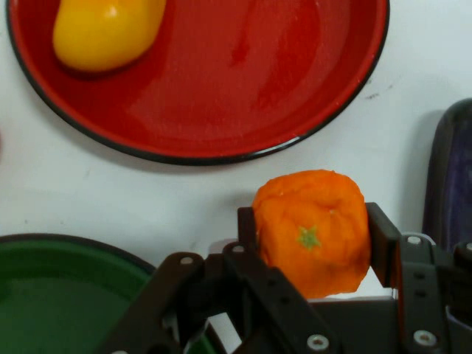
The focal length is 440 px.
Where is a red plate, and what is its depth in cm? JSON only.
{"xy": [240, 77], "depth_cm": 29.5}
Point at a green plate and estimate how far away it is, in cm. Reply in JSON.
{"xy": [68, 287], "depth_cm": 23.9}
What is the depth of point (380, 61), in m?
0.309
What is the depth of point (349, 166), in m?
0.282
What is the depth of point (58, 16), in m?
0.263
